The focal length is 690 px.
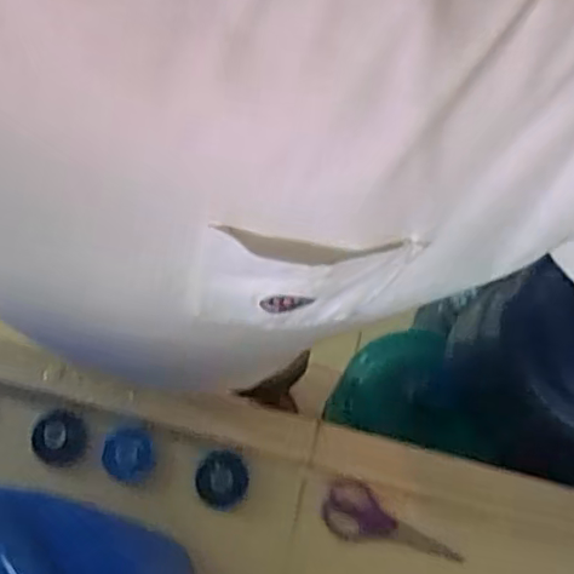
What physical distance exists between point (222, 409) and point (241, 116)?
1.892 ft

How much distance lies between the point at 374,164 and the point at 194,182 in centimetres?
6.9

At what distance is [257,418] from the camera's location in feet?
2.50

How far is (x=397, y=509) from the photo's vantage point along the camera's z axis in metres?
0.75

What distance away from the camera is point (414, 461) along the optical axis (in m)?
0.77

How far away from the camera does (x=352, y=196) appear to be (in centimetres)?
25.2

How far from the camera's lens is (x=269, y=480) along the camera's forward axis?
743mm

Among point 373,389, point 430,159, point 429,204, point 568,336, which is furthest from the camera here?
point 373,389

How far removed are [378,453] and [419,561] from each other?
0.383ft

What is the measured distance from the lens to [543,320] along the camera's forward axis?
28.34 inches

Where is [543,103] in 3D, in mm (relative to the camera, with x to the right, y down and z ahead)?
(81, -58, 219)

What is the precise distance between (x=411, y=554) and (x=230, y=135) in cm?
62.6

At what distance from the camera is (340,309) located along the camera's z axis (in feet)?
1.21

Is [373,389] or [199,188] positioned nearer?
[199,188]

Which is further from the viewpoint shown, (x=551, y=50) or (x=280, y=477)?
(x=280, y=477)

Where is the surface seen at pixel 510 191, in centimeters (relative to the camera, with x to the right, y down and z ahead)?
(8.4, -3.6, 26.1)

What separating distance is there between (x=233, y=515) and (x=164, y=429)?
117mm

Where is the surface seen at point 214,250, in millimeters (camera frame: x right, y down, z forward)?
(-32, -16, 298)

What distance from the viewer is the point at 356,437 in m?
0.76

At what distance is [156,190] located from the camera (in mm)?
271

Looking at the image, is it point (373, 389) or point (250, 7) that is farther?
point (373, 389)

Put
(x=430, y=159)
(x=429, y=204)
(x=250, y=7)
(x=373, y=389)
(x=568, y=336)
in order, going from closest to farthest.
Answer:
1. (x=250, y=7)
2. (x=430, y=159)
3. (x=429, y=204)
4. (x=568, y=336)
5. (x=373, y=389)

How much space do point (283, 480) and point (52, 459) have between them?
0.25m
